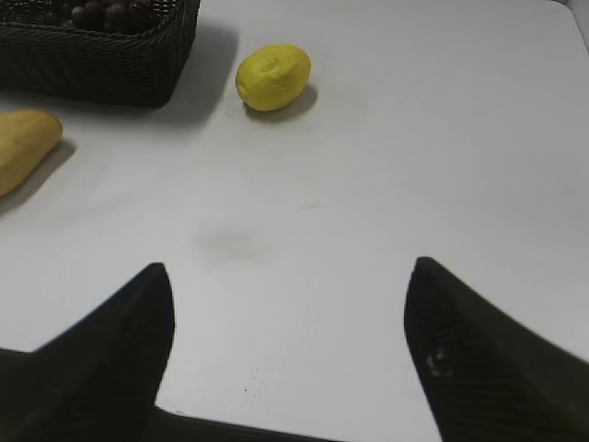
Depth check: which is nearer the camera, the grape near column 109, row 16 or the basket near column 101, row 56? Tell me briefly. Should be the basket.
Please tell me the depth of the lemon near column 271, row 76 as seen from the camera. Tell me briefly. Depth: 437 millimeters.
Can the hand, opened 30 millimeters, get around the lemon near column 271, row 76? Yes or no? No.
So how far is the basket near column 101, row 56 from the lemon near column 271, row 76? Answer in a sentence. I'd say 152 millimeters.
